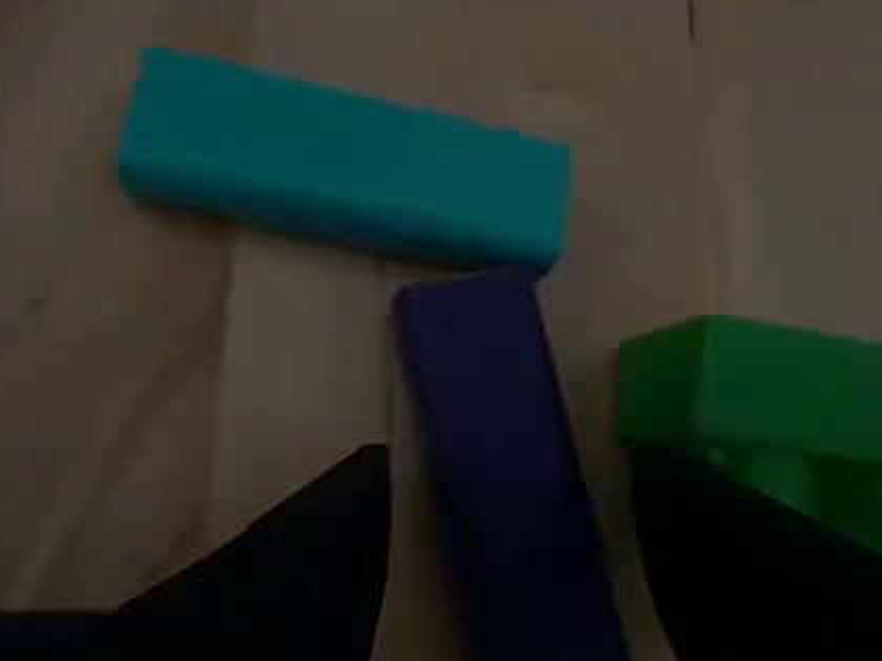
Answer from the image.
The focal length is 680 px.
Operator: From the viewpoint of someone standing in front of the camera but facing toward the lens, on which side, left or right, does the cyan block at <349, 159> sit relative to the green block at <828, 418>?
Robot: right
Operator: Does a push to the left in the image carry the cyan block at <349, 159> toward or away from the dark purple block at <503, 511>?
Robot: away from
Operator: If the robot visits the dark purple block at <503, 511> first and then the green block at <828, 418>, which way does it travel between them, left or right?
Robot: right
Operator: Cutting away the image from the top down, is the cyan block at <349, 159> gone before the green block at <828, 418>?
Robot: yes
